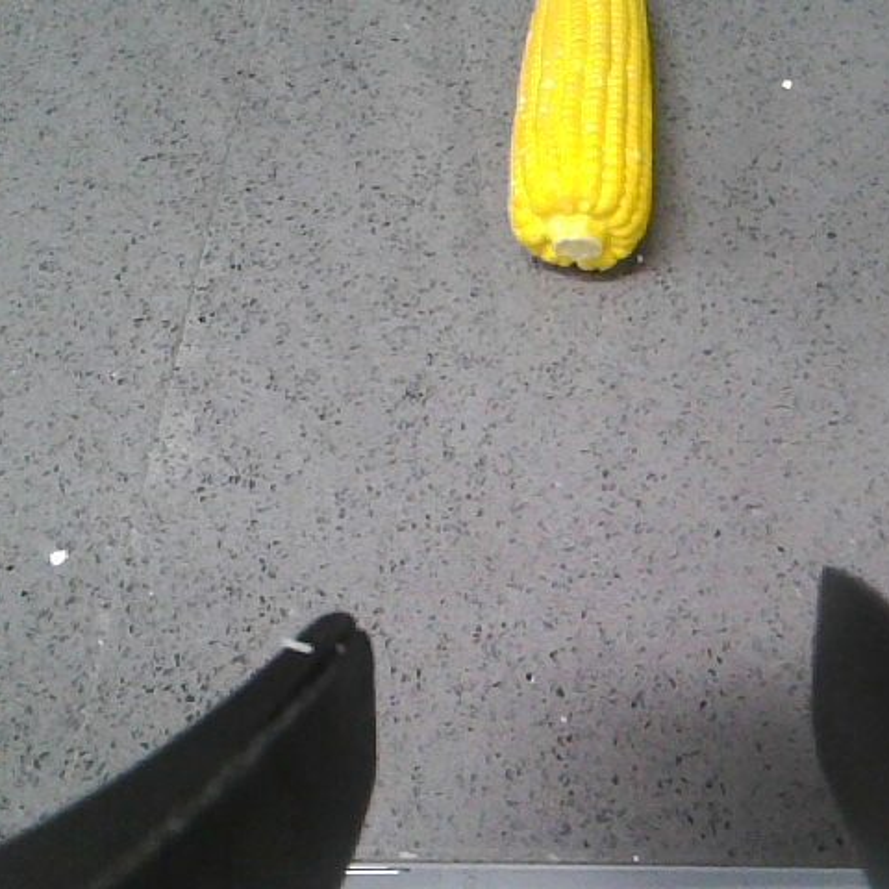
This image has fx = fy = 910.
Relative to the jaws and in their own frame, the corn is 0.5 centimetres left, 3.7 centimetres up and 21.7 centimetres forward.
